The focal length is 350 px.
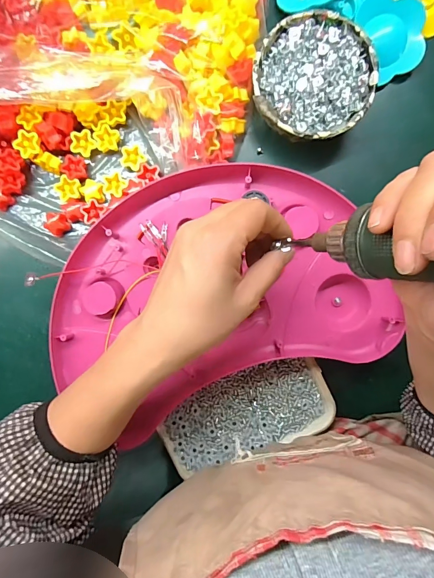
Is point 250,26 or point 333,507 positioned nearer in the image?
point 333,507

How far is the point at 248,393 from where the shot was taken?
1.212 ft

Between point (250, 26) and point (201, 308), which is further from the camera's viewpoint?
point (250, 26)

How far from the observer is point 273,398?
14.43 inches

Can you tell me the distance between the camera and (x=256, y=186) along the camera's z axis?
0.350m

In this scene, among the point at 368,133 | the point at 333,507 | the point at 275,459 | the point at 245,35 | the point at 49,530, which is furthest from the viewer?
the point at 368,133

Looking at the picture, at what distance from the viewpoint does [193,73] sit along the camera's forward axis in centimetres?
34.4

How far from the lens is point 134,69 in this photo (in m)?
0.320

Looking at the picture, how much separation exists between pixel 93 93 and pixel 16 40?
0.094 metres

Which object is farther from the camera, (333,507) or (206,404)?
(206,404)

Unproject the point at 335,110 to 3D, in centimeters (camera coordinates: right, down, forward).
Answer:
(11.4, -17.3, 33.5)

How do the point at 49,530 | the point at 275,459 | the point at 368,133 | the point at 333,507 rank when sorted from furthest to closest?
the point at 368,133
the point at 275,459
the point at 49,530
the point at 333,507

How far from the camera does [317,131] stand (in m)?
0.334

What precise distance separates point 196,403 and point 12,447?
6.92 inches

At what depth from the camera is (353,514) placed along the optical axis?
0.183 m

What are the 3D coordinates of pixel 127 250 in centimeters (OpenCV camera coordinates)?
(-9.1, -3.9, 35.2)

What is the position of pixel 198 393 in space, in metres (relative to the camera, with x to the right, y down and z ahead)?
(-0.019, 0.110, 0.368)

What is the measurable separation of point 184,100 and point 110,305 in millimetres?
218

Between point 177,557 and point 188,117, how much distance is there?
1.209 ft

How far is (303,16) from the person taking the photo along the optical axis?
0.329 m

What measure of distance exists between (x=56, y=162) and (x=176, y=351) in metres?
0.260

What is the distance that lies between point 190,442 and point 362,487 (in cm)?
20.2

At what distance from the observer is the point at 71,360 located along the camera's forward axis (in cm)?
34.9
